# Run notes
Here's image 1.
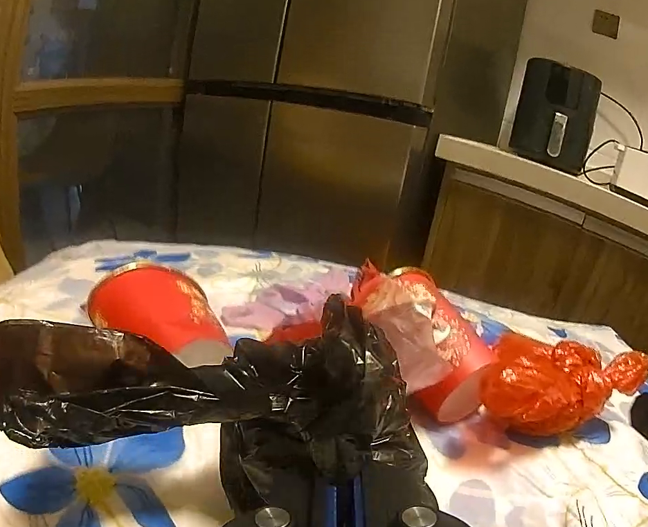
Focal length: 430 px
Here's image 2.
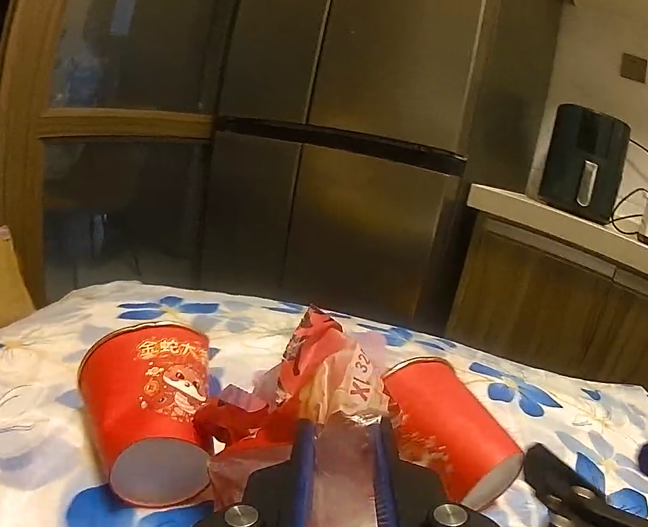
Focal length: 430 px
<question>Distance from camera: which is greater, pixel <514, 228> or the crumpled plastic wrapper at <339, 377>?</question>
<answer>Pixel <514, 228></answer>
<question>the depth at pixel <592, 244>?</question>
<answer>71.9 cm</answer>
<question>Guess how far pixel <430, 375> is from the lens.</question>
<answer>23.7 cm</answer>
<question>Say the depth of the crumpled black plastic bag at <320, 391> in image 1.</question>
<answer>10.6 cm</answer>
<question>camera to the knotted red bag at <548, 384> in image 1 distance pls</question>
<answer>21.7 cm</answer>
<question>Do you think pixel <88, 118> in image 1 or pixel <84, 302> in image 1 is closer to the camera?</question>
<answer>Pixel <84, 302> in image 1</answer>
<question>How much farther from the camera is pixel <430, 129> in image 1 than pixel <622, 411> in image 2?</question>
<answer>45.5 cm</answer>
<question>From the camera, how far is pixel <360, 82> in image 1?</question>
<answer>82.0 cm</answer>
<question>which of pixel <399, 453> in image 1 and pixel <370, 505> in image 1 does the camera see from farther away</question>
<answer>Pixel <399, 453> in image 1</answer>
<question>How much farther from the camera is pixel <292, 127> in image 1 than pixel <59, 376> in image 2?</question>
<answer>68.7 cm</answer>
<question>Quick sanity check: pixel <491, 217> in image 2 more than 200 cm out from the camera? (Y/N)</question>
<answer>N</answer>
